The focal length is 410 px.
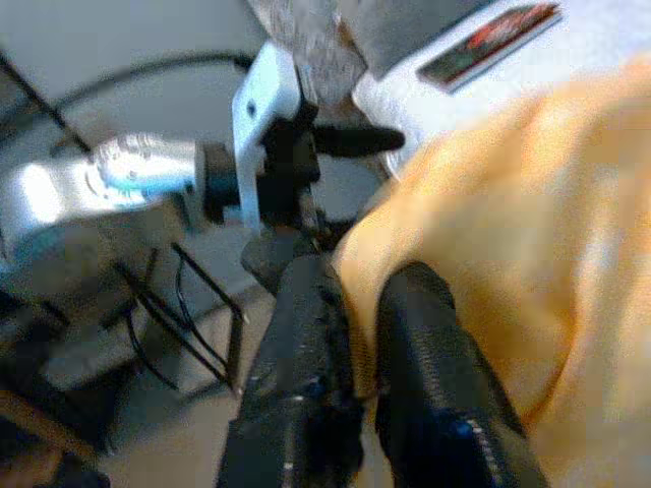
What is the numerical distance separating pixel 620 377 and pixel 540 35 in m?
0.73

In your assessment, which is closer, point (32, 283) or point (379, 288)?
point (379, 288)

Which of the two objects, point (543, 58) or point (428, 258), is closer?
point (428, 258)

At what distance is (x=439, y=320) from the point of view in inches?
2.64

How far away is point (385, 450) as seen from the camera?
67 mm

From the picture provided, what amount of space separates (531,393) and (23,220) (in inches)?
10.70

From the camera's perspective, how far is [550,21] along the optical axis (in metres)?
0.65

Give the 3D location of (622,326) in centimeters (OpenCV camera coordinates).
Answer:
(5.8, 1.7, 8.0)

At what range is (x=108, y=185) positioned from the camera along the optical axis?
0.26 m

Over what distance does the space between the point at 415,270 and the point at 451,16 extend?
94.0 centimetres

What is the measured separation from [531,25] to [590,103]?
0.69 m

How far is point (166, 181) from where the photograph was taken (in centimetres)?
25.6

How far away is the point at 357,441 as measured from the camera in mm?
66

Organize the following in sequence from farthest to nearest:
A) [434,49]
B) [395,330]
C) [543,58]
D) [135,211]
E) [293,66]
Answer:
[434,49], [543,58], [135,211], [293,66], [395,330]

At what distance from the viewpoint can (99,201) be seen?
0.823ft

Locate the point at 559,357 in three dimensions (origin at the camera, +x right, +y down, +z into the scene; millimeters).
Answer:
(48, 24, 84)

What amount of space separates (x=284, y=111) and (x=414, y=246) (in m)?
0.14

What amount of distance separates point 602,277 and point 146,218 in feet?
0.81

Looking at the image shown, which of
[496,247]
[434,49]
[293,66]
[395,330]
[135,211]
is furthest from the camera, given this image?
[434,49]

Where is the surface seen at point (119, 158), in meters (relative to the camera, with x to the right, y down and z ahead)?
(-0.129, -0.051, 0.258)

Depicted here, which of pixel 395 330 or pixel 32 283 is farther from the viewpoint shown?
pixel 32 283

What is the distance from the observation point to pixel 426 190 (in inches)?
3.74

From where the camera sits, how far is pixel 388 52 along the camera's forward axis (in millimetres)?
891
